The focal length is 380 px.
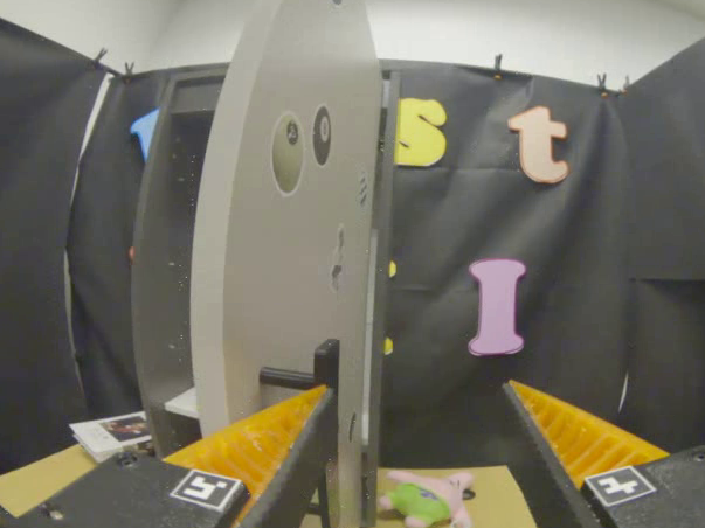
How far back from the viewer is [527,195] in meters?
0.911

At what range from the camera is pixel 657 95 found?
67.4 cm

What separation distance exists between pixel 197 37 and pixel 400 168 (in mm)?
1381

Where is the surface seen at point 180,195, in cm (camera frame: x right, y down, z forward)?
(-32.7, -14.0, 64.4)

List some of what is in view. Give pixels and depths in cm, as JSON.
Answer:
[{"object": "small pink-and-green soft toy", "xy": [430, 501], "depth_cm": 58.8}, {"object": "grey cabinet", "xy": [170, 261], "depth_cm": 63.4}]

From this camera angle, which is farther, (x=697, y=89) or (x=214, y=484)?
(x=697, y=89)

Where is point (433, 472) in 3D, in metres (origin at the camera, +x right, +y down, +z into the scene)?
(0.195, 0.664, 0.865)

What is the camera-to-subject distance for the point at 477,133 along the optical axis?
93.6 cm

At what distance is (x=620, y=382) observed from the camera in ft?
2.696

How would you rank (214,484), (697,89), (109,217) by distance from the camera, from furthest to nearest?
(109,217), (697,89), (214,484)

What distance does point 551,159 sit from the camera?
0.886m

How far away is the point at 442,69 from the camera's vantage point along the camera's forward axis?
94.1 cm

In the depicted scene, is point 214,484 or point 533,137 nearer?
point 214,484

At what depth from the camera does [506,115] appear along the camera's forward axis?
921 millimetres

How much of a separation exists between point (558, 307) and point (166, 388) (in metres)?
0.958

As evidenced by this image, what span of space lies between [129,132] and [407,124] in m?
0.927

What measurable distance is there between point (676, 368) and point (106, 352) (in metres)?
1.681

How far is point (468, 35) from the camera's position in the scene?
1.166 meters
